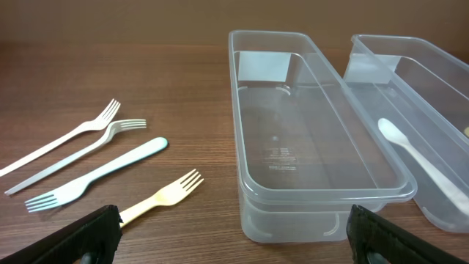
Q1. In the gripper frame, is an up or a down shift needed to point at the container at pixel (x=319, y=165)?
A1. down

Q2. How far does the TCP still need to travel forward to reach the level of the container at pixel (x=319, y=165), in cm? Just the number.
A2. 19.1

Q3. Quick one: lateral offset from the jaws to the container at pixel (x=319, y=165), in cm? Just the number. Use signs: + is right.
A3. +11.1

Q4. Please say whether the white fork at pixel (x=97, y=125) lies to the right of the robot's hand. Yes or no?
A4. no

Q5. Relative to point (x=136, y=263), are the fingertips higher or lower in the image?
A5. higher

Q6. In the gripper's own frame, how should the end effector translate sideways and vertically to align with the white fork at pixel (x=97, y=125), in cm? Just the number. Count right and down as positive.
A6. -19.8, +6.6

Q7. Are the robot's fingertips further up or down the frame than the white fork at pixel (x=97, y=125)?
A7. down

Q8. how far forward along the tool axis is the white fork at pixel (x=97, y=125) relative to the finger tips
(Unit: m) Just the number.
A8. 0.237

